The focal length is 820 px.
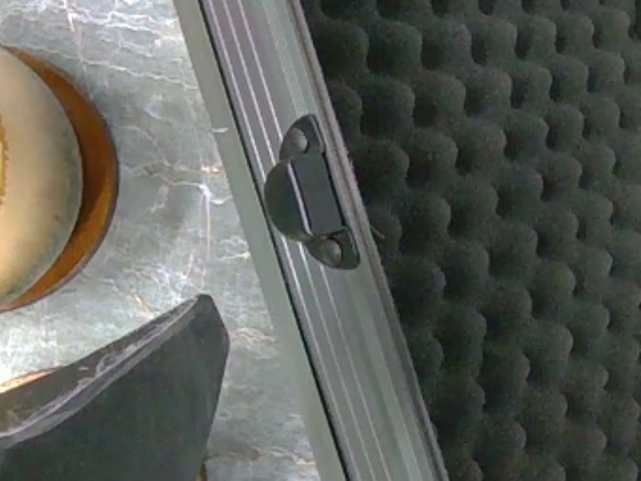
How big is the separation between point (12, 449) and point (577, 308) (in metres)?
0.200

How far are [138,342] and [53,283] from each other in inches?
9.34

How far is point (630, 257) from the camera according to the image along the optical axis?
0.277 m

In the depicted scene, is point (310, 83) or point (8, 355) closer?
point (310, 83)

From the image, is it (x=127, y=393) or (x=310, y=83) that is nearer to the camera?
(x=127, y=393)

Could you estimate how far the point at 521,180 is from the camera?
248mm

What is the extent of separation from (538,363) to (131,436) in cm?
15.1

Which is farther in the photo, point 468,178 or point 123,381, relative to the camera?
point 468,178

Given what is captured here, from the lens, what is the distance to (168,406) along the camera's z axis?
125 mm

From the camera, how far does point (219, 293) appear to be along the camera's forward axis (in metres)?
0.357

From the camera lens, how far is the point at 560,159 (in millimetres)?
264

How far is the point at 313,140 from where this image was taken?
0.571ft

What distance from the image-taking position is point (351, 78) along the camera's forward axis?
214 millimetres

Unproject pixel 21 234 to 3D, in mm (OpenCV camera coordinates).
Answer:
(-93, -2, 279)

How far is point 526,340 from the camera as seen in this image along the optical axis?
0.766 feet

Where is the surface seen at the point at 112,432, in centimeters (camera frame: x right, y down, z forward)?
(-2.5, 2.4, 10.7)

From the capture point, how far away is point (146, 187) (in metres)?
0.358

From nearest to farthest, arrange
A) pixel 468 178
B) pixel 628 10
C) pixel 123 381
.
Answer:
pixel 123 381 < pixel 468 178 < pixel 628 10

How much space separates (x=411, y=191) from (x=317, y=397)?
6.1 cm

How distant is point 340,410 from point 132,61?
0.221 meters

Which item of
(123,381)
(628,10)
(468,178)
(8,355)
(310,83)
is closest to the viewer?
(123,381)

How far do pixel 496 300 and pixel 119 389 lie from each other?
14.2 cm

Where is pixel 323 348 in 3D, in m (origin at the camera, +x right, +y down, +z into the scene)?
(0.001, 0.024, 0.189)
